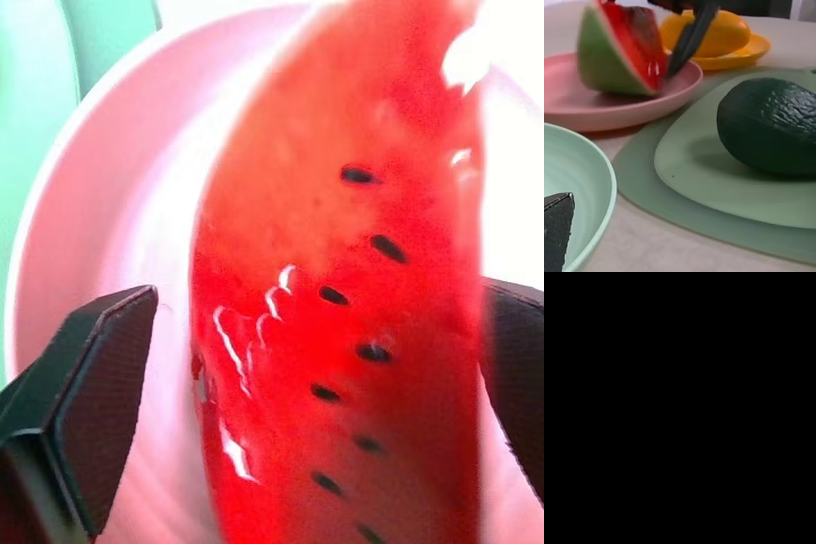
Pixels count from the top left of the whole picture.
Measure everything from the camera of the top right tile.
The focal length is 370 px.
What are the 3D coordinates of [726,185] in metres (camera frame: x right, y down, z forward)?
(0.028, 0.029, 0.218)

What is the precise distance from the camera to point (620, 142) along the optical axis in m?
0.266

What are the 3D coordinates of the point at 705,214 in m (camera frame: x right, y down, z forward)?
(0.013, 0.042, 0.194)

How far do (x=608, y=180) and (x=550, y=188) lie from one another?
0.141ft

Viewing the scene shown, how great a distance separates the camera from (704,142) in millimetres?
267

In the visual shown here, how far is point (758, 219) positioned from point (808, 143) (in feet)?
0.169

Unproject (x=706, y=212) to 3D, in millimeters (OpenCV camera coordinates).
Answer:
(14, 41, 194)

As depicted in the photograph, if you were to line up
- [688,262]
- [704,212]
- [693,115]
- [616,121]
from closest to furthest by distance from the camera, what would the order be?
[688,262] < [704,212] < [616,121] < [693,115]

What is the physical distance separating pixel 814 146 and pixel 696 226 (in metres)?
0.080

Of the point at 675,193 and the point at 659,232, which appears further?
the point at 675,193

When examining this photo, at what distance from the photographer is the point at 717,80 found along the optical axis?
401 mm

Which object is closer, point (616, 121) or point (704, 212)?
point (704, 212)

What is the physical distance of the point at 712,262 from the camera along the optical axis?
0.538 ft

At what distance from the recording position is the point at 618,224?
186 mm

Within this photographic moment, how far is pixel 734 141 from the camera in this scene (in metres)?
0.214

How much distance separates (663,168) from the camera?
0.765 ft

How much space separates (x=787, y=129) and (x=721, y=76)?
0.729 feet

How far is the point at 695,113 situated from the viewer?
312mm

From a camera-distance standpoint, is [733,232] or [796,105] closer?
[733,232]

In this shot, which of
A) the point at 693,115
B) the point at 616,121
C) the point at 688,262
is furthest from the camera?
the point at 693,115

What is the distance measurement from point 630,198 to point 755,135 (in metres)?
0.078

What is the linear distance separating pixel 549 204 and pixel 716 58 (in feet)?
1.191

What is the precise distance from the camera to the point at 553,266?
8.2 cm
